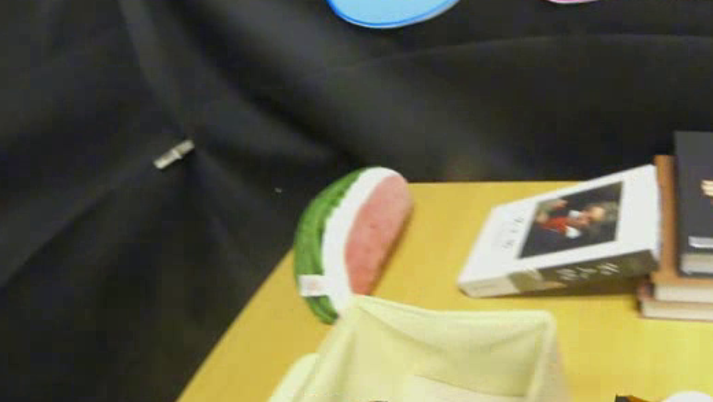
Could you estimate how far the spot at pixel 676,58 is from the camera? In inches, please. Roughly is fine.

Depth: 23 in.

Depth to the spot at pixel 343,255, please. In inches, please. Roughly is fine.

Roughly 24 in from the viewpoint.

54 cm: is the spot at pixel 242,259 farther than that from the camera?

yep

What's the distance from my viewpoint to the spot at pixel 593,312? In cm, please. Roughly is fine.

47 cm, roughly.

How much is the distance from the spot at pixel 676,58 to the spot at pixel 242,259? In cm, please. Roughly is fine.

It comes to 113 cm.

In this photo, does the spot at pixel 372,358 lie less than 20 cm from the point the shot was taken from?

nope

